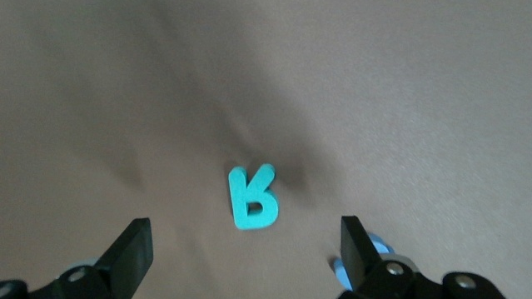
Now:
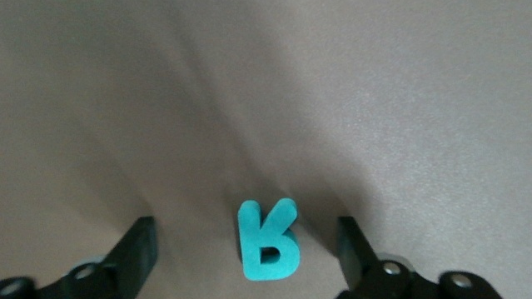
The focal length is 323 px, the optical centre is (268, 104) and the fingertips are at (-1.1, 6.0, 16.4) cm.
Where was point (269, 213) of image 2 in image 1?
[253, 176]
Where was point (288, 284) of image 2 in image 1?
[270, 232]
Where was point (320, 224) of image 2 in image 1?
[295, 182]
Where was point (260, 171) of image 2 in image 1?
[243, 140]
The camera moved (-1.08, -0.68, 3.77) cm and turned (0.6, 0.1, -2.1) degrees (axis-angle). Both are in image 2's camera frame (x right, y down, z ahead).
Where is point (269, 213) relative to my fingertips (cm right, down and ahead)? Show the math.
Same point in image 1: (253, 176)
Lens distortion: small
Without the rotation = (253, 176) rotated by (-0.6, -0.1, 2.1) degrees = (250, 179)
Disparity in y = 179 - 213 = -34 px
Pixels from centre = 179 - 104 = 75 px
Depth = (focal length * move down - pixels from centre * move ahead) / disparity = (323 * (-0.68) - 75 * 3.77) / (-34) = (-219.64 - 282.75) / (-34) = -502.39 / (-34) = 14.8 cm
Right of the camera = (x - centre x) * depth / focal length = (269 - 268) * 14.8 / 323 = 0.0 cm
Down from the camera = (y - centre y) * depth / focal length = (213 - 104) * 14.8 / 323 = 5.0 cm
Offset = (right, down, depth) - fingertips = (0.0, 5.0, 14.8) - (-1.1, 6.0, 16.4) = (1.1, -1.0, -1.6) cm
Is that point where the fingertips would close? maybe
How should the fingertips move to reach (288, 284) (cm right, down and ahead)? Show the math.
Same point in image 1: (270, 232)
Lens distortion: small
Without the rotation = (270, 232) rotated by (-0.6, -0.1, 2.1) degrees = (265, 236)
Disparity in y = 236 - 284 = -48 px
Pixels from centre = 236 - 104 = 132 px
Depth = (focal length * move down - pixels from centre * move ahead) / disparity = (323 * (-0.68) - 132 * 3.77) / (-48) = (-219.64 - 497.64) / (-48) = -717.28 / (-48) = 14.9 cm
Right of the camera = (x - centre x) * depth / focal length = (288 - 268) * 14.9 / 323 = 0.9 cm
Down from the camera = (y - centre y) * depth / focal length = (284 - 104) * 14.9 / 323 = 8.3 cm
Offset = (right, down, depth) - fingertips = (0.9, 8.3, 14.9) - (-1.1, 6.0, 16.4) = (2.0, 2.3, -1.5) cm
Is that point where the fingertips would close? no
